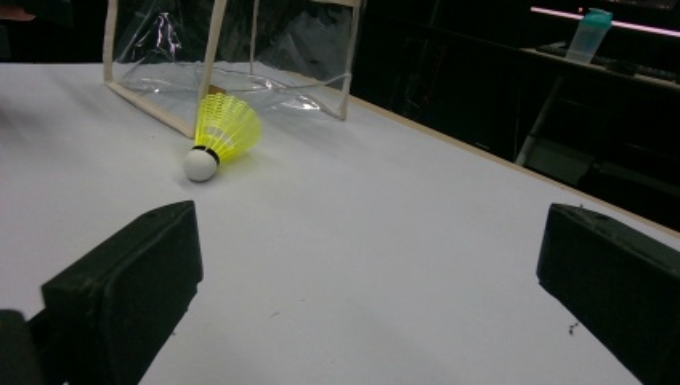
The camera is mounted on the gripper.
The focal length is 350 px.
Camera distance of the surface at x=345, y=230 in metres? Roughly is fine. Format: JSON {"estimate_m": 0.28}
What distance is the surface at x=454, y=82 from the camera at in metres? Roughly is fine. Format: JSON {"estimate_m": 1.84}
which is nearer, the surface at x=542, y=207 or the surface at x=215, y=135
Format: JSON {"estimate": "surface at x=215, y=135"}
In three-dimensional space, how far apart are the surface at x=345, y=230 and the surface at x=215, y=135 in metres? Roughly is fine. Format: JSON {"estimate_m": 0.14}
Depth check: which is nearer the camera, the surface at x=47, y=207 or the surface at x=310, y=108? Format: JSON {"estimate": "surface at x=47, y=207"}
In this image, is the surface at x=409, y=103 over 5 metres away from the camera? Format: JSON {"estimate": false}
